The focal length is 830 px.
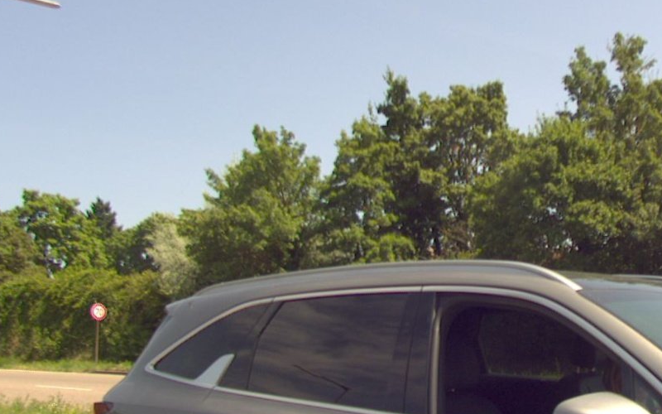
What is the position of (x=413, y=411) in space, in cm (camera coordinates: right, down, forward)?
(39, 94, 382)

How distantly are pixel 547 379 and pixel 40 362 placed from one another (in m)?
40.8

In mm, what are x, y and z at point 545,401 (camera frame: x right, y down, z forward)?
(1076, 936, 3969)

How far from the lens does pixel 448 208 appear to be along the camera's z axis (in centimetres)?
3009

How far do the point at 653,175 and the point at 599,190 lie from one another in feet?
6.71

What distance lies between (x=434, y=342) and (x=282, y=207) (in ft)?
104

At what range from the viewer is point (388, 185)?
31.8 m

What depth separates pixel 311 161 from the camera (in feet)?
106

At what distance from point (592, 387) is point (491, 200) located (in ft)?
67.8

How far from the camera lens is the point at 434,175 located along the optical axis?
112 feet

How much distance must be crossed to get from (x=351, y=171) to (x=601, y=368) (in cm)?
2641

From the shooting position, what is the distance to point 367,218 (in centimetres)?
3001

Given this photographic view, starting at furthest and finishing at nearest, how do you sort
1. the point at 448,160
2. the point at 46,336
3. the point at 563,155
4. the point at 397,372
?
1. the point at 46,336
2. the point at 448,160
3. the point at 563,155
4. the point at 397,372

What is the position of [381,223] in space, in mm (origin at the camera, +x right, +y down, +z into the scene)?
(1837, 558, 29202)

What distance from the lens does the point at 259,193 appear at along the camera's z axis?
97.5 ft

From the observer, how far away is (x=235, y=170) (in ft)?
119

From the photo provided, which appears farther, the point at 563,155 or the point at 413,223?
the point at 413,223

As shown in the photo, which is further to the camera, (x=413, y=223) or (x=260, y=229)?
(x=413, y=223)

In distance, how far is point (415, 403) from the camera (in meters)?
4.04

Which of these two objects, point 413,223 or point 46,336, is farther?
point 46,336

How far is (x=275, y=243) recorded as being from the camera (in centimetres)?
2959

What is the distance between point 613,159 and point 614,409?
962 inches

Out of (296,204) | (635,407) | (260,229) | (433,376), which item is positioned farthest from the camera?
(296,204)
